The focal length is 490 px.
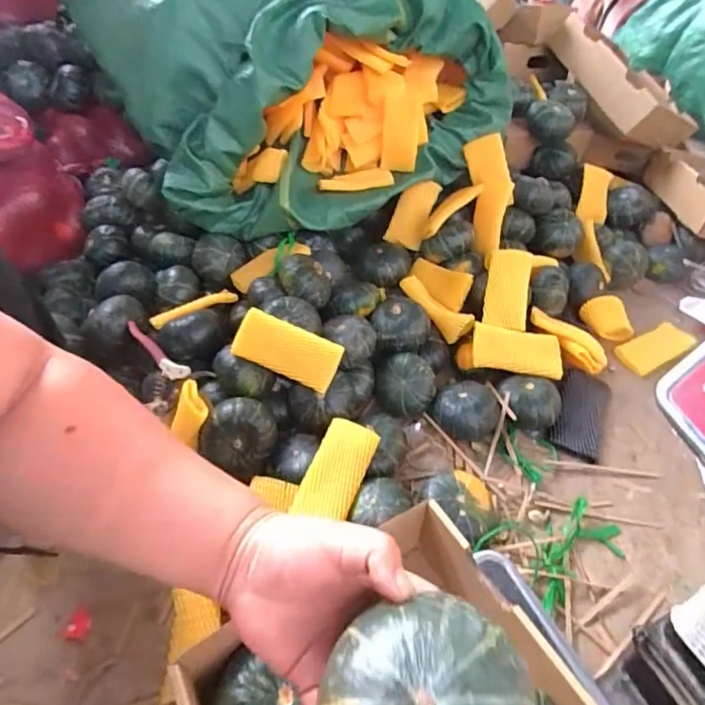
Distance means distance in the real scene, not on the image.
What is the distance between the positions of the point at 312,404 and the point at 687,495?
53.6 centimetres

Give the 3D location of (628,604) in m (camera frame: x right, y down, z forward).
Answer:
(0.322, 0.290, 0.590)

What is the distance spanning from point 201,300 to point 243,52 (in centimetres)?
40.4

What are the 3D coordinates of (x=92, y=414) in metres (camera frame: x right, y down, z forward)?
(-0.154, 0.035, 0.297)

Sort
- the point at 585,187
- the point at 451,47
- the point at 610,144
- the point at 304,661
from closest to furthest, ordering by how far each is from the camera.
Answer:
the point at 304,661, the point at 451,47, the point at 585,187, the point at 610,144

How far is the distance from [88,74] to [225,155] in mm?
530

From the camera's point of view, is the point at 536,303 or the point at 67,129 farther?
the point at 67,129

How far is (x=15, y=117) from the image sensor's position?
0.820 m

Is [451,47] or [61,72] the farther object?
[61,72]

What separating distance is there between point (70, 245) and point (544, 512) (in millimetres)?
978

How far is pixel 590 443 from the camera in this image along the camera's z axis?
2.355ft

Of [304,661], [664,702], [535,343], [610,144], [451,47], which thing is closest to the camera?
[304,661]

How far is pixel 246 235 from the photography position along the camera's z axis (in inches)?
35.39

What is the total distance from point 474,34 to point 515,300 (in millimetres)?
489

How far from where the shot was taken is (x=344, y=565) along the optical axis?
10.47 inches

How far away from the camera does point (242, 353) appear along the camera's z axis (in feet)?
2.259

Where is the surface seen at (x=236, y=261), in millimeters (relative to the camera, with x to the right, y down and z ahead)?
(-212, -170, 890)

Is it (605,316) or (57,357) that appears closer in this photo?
(57,357)

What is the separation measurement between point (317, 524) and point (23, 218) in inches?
37.25

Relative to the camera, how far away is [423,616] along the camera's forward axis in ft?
0.787

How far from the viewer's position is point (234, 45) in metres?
0.752

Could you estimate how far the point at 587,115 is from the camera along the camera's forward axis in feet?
3.544

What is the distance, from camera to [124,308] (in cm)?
76.1
